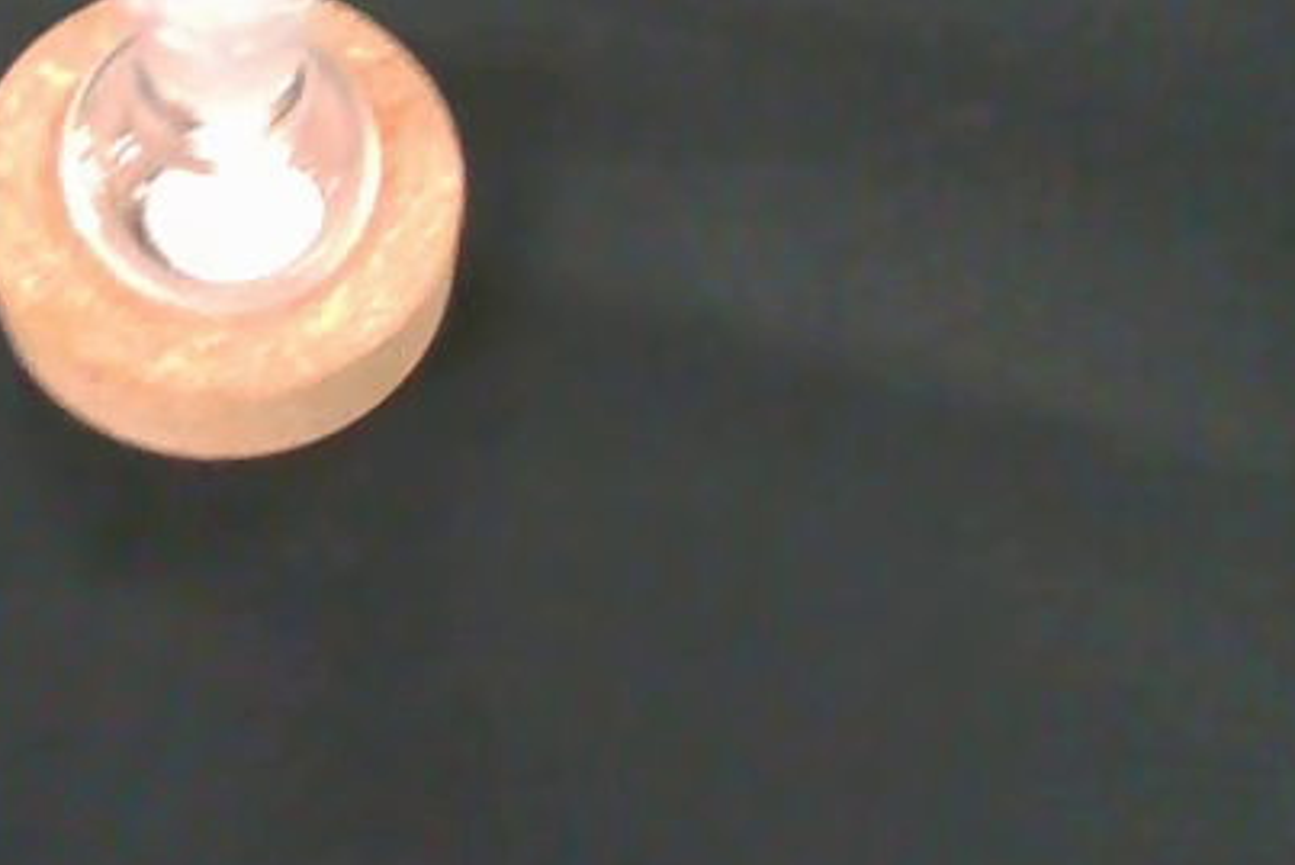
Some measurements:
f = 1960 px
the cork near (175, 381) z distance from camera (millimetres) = 309
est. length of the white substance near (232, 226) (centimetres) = 3
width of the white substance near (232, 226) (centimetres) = 2
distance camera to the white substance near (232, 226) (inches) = 12
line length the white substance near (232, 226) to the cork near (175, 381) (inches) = 1
